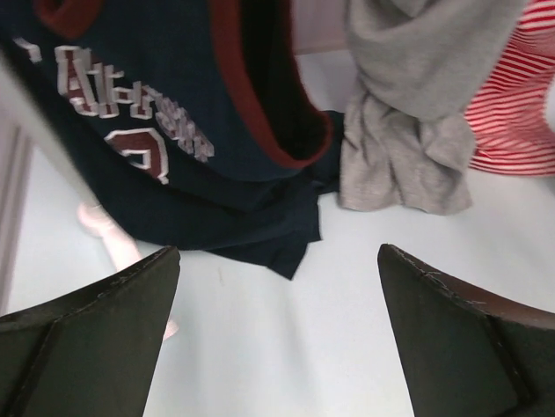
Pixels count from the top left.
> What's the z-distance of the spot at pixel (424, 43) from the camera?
36.5 cm
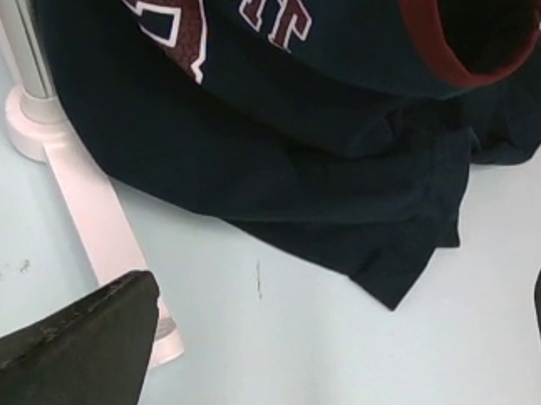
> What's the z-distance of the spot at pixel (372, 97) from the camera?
36.4 cm
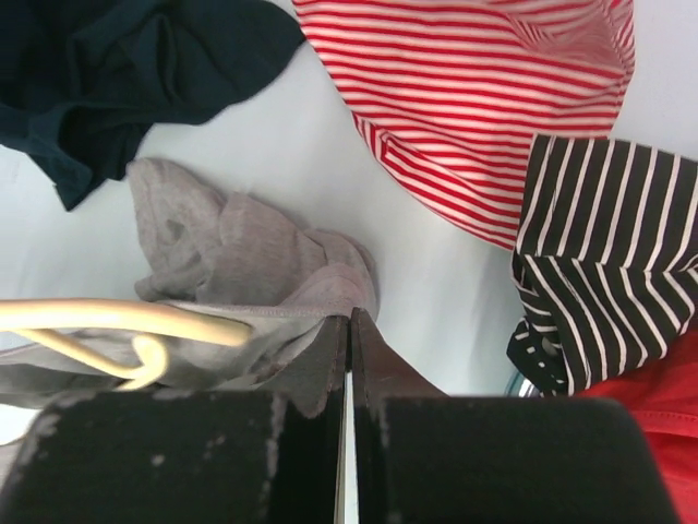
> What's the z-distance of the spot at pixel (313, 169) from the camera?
37.0 cm
